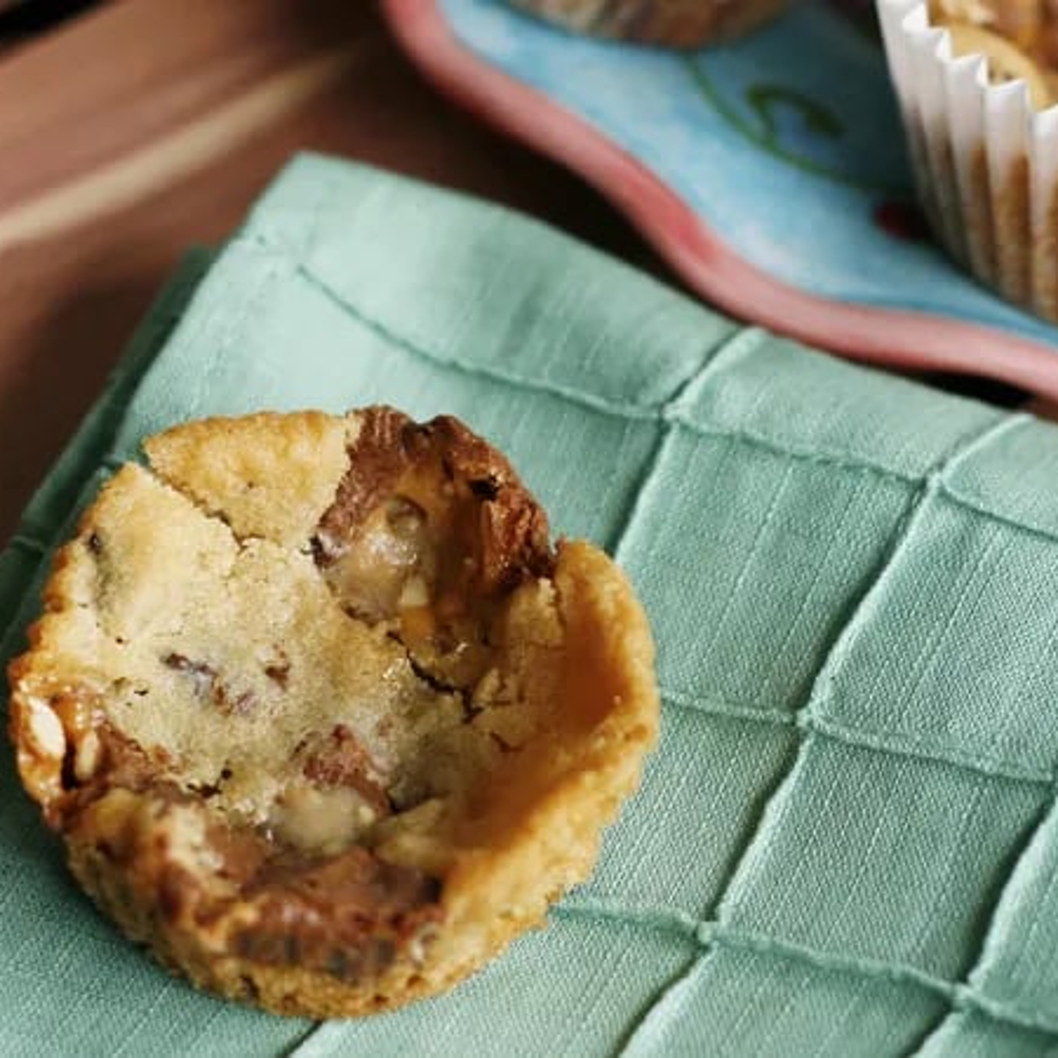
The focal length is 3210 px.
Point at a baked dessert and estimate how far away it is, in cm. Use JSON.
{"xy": [330, 708], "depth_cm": 34.1}
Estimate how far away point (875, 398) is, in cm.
37.3
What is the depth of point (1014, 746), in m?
0.339
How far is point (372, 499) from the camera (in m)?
0.351
